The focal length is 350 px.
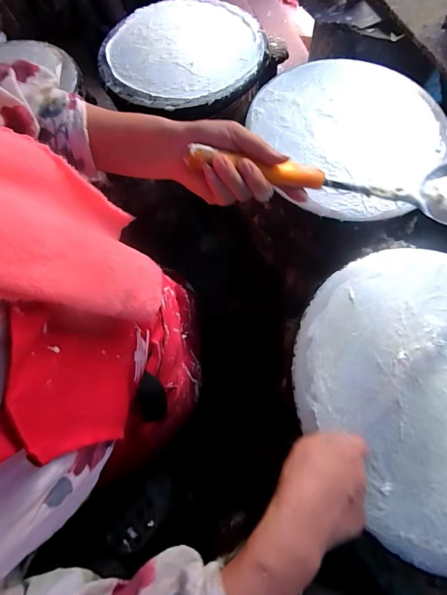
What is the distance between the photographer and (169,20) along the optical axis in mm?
694

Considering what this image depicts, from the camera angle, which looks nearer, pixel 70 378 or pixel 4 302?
pixel 4 302

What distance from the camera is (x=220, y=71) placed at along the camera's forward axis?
0.632 m

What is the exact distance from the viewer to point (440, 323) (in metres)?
0.494

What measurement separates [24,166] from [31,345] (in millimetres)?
121

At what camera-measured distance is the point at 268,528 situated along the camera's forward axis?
358 mm

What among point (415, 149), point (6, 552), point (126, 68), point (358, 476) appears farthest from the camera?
point (126, 68)

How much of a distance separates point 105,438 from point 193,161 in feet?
0.783

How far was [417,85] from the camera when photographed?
0.590 metres

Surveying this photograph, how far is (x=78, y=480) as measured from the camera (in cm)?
30.5

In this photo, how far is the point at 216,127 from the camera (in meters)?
0.305

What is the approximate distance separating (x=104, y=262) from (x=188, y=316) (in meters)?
0.503

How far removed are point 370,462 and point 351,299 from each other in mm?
197

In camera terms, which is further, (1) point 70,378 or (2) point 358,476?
(2) point 358,476

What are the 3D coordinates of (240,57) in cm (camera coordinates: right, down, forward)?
(3.6, -53.1, 64.3)

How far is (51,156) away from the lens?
0.252 metres

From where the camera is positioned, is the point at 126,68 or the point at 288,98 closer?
the point at 288,98

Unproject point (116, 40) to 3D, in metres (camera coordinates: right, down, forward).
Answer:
(-0.253, -0.610, 0.691)

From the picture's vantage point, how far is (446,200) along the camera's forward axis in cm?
38.3

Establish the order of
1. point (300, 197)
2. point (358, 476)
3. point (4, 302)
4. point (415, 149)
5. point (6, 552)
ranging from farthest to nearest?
point (415, 149) > point (358, 476) > point (300, 197) > point (6, 552) > point (4, 302)

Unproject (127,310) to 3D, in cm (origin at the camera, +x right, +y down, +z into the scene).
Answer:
(-7.6, 0.1, 29.3)

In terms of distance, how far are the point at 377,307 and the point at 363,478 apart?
0.219 m

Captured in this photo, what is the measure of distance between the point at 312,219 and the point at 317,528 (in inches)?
16.26
